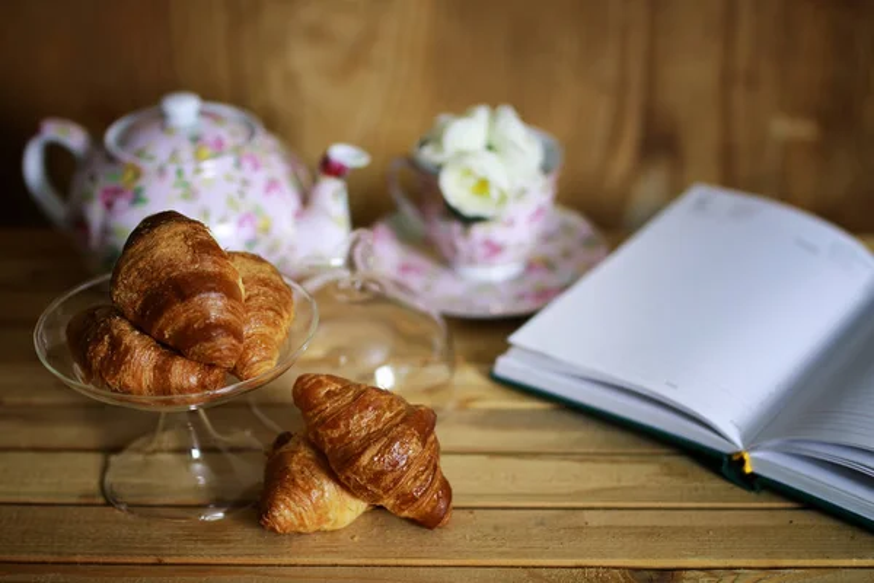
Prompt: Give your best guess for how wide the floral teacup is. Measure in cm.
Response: 9.6

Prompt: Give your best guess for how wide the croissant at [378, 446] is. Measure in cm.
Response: 5.6

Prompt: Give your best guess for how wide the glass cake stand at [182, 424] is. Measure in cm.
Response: 15.1

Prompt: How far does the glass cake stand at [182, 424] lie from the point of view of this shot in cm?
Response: 85.1

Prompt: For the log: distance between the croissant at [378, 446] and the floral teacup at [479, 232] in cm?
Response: 23.7

